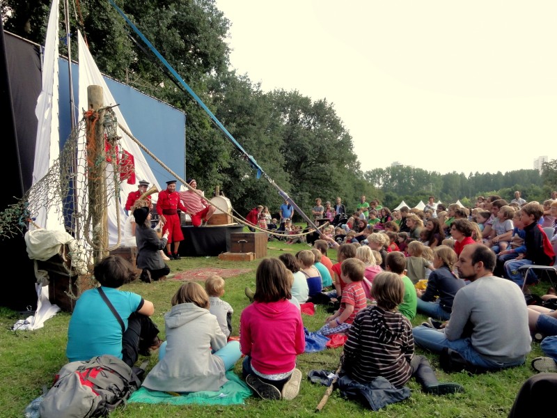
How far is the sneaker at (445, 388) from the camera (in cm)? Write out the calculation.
Edges: (423, 391), (462, 386)
Real size across the line of sight ~ 29.2 cm
Size in the image = sqrt((462 - 423)**2 + (391 - 386)**2) = 39 px
Focal length ~ 420 px
Depth = focal length * real size / size in the image = 420 * 29.2 / 39 = 314.5 cm
